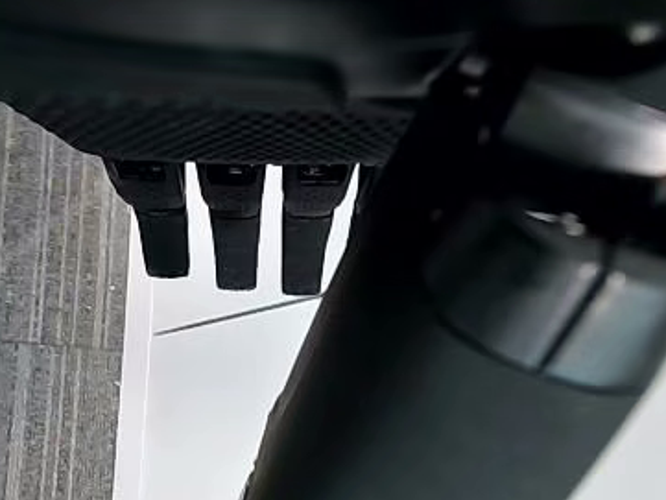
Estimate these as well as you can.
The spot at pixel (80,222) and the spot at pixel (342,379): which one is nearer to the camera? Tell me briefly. Looks like the spot at pixel (342,379).
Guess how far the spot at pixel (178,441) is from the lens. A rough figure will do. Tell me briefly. 0.45m, roughly.
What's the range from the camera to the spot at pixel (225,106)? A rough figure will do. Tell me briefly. 0.06m, roughly.
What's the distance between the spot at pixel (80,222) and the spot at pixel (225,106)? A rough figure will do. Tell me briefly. I'd say 0.60m.
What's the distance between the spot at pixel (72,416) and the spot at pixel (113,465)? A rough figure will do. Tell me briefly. The distance is about 0.07m.
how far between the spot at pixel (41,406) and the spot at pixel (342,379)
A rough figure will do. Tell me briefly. I'd say 0.60m.
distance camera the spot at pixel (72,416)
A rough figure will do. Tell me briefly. Around 0.55m.
